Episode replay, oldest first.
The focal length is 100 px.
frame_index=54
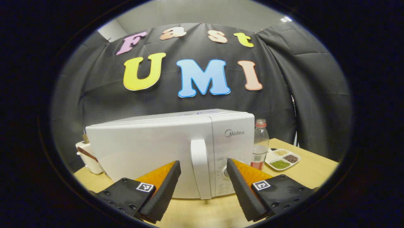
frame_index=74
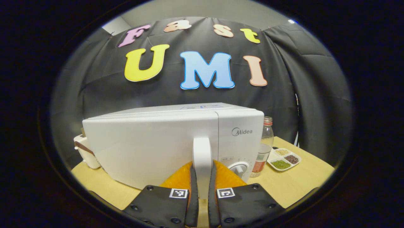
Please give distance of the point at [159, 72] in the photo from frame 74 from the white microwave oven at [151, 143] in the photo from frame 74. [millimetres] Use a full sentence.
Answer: As the crow flies, the point at [159, 72] in the photo from frame 74 to the white microwave oven at [151, 143] in the photo from frame 74 is 587 millimeters.
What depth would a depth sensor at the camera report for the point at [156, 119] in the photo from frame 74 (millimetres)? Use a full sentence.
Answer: The estimated depth of the point at [156, 119] in the photo from frame 74 from the camera is 145 millimeters.
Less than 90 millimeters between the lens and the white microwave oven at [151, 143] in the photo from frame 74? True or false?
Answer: false
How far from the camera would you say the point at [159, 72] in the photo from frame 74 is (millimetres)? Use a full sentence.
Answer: The point at [159, 72] in the photo from frame 74 has a depth from the camera of 560 millimeters.
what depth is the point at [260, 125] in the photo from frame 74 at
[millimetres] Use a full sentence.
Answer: The z-distance from the camera to the point at [260, 125] in the photo from frame 74 is 147 millimeters.
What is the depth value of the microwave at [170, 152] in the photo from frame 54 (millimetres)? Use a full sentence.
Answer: The estimated depth of the microwave at [170, 152] in the photo from frame 54 from the camera is 160 millimeters.
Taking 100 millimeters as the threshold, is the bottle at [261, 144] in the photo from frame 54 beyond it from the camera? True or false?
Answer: true
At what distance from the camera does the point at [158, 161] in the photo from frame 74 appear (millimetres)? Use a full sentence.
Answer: The z-distance from the camera to the point at [158, 161] in the photo from frame 74 is 156 millimeters.
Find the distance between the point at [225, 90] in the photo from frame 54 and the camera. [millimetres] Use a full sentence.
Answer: From where the picture was taken, the point at [225, 90] in the photo from frame 54 is about 664 millimeters away.
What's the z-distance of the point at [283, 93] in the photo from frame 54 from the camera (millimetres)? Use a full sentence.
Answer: The point at [283, 93] in the photo from frame 54 sits 677 millimeters from the camera.
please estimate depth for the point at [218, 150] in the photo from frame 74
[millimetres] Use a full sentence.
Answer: The point at [218, 150] in the photo from frame 74 is at a depth of 150 millimeters.
